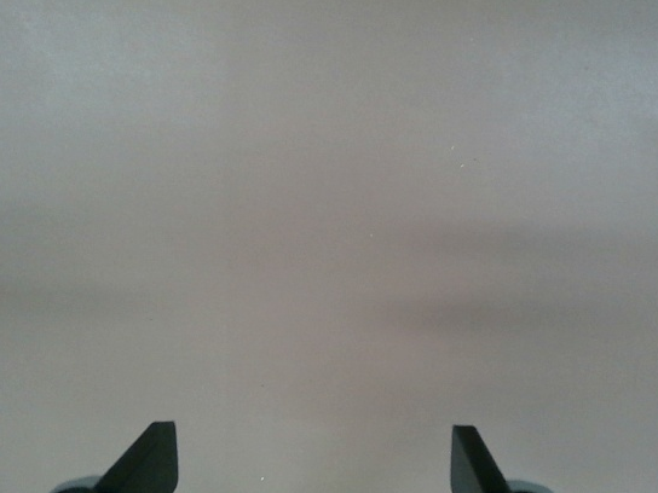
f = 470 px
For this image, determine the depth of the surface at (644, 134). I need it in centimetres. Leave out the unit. 51.6
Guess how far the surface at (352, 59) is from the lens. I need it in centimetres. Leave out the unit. 49.5
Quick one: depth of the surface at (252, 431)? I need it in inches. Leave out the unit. 23.7
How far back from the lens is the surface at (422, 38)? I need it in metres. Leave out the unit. 0.491
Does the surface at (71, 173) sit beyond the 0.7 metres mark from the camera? no
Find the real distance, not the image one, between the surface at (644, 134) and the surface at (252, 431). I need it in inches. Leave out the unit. 23.3
